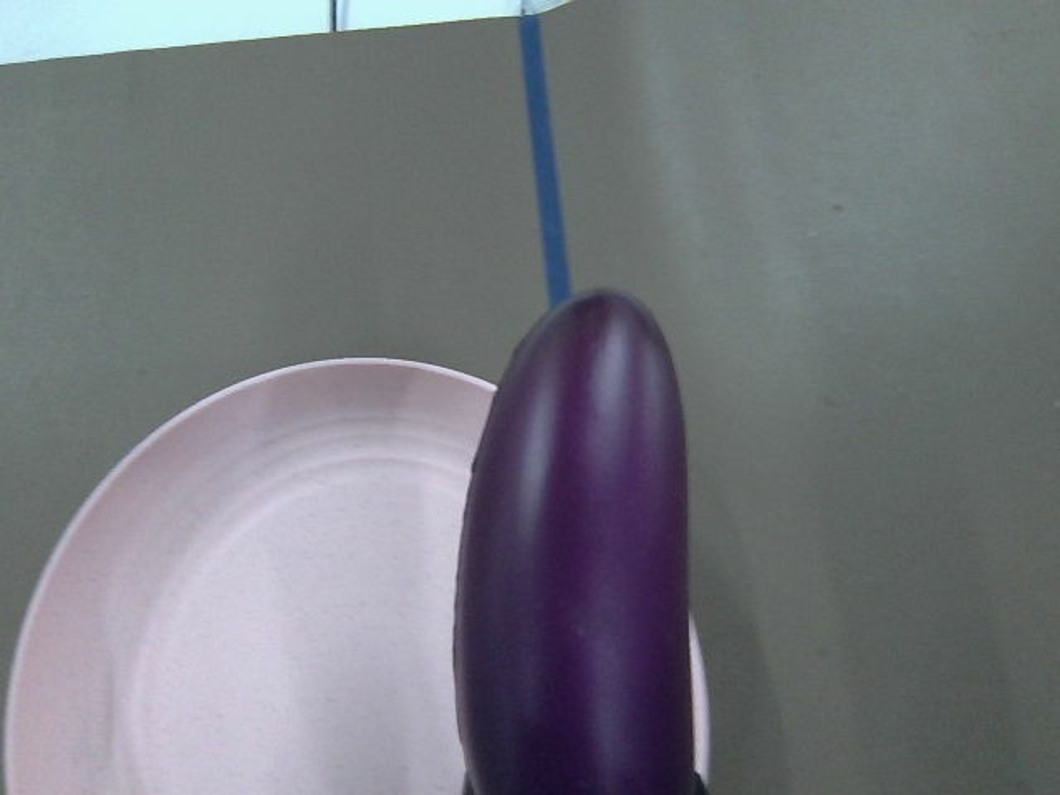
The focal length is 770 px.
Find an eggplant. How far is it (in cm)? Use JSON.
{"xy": [582, 549], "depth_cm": 12.8}
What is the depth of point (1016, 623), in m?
0.266
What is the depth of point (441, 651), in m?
0.272
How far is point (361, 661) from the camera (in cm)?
27.2
